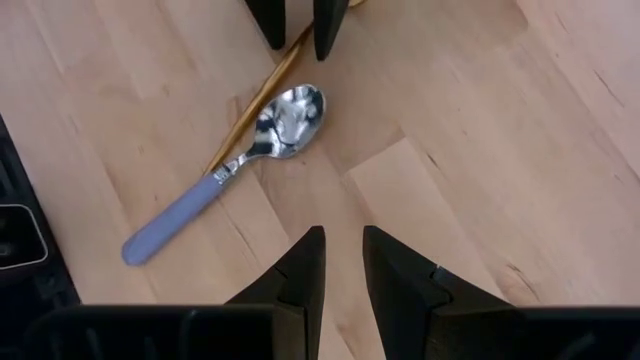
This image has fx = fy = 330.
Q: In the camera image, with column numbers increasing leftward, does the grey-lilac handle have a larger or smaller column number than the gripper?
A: larger
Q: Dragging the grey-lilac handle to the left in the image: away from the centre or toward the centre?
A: away from the centre
